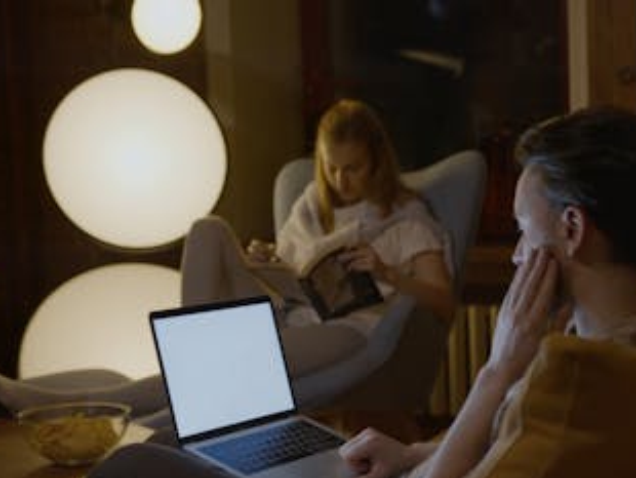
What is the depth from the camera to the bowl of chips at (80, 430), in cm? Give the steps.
Edge pixels: (18, 424), (130, 416)
True size across the view ≈ 17.5 cm
Size in the image = sqrt((130 - 18)^2 + (424 - 416)^2) = 112 px
Focal length ≈ 1290 px
Distance = focal length * true size / size in the image = 1290 * 17.5 / 112 = 201.6 cm
